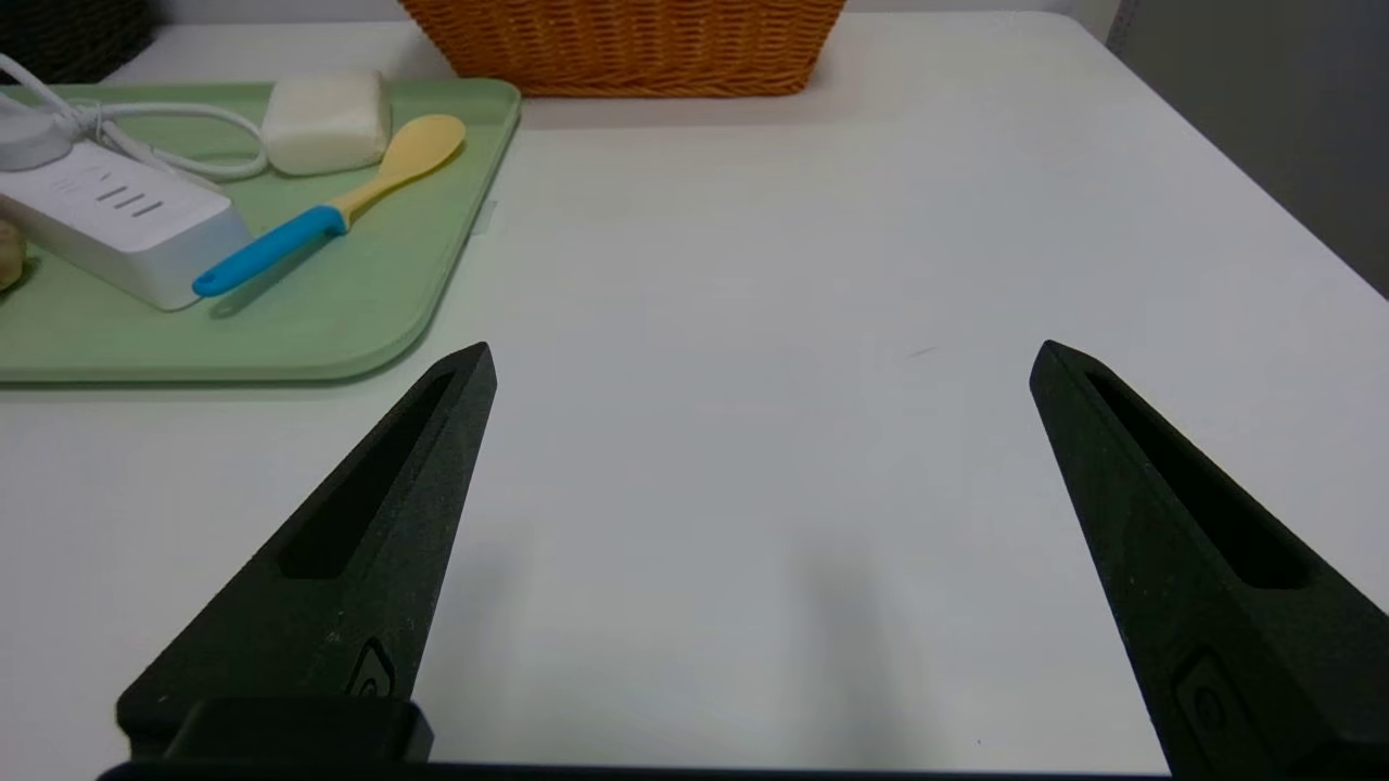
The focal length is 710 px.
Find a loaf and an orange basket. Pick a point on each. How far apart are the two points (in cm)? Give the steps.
Loaf: pixel (9, 256), depth ~ 30.0 cm
Orange basket: pixel (625, 43), depth ~ 41.1 cm
Difference across the image ~ 29.2 cm
Depth difference = 41.1 - 30.0 = 11.1 cm
Straight-line distance = sqrt(difference across the image**2 + depth difference**2) = sqrt(29.2**2 + 11.1**2) = 31.2 cm
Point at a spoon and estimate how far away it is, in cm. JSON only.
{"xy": [325, 210], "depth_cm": 32.4}
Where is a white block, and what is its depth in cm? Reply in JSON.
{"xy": [325, 120], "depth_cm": 36.3}
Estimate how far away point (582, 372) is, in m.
0.27
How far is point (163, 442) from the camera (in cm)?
24.6
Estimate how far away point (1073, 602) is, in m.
0.20
